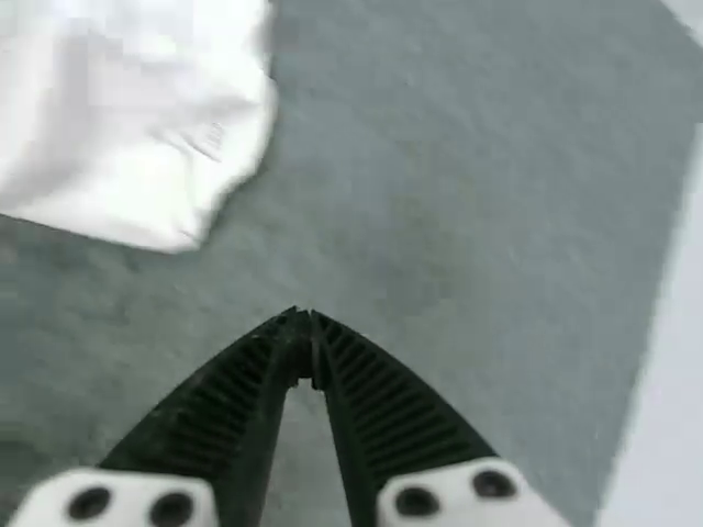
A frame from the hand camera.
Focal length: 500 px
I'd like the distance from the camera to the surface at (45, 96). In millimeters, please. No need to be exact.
215
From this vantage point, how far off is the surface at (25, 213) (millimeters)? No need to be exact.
222
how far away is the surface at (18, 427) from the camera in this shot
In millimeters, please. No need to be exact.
227
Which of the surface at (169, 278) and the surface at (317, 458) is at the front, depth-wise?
surface at (169, 278)
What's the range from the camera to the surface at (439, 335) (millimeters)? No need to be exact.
342
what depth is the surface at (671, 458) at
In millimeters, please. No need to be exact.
407
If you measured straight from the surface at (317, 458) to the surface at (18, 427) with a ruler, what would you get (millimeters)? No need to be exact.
158
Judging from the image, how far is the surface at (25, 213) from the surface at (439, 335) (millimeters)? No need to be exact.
249
